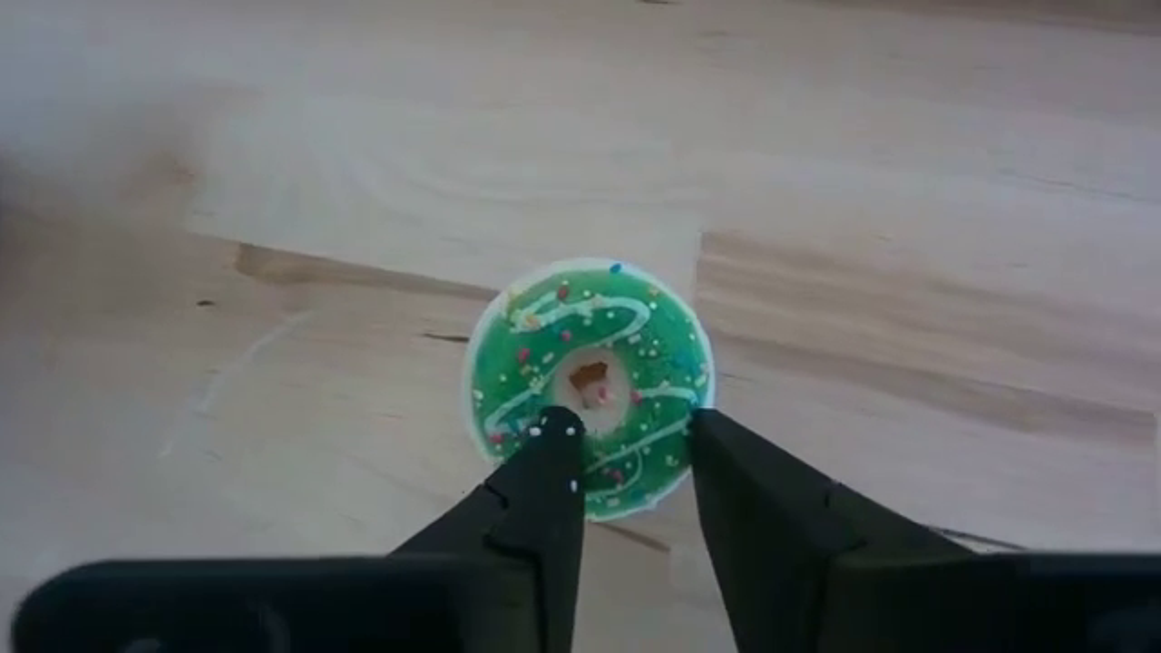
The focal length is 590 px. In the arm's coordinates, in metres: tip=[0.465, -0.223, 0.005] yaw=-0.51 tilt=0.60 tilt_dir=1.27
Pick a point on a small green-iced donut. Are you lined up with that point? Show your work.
Small green-iced donut: pixel (590, 370)
Where the gripper would land if lowered vertically: (638, 431)
Offset right in the image ≈ -0.008 m
Offset up in the image ≈ 0.010 m
Image right, in the arm's axes = (cos(yaw), sin(yaw)) = (cos(-0.51), sin(-0.51)) = (0.873, -0.488)
Image up, in the arm's axes = (-sin(yaw), cos(yaw)) = (0.488, 0.873)
Move = offset right × image right + offset up × image up = -0.008 × (0.873, -0.488) + 0.010 × (0.488, 0.873) = (-0.002, 0.013) m
Target = tip + move = (0.465, -0.223) + (-0.002, 0.013) = (0.463, -0.210) m
Length of the move = √((-0.002)² + 0.013²) = 0.013 m
Lined up (within 0.02 m)? 0.013 < 0.02, so yes
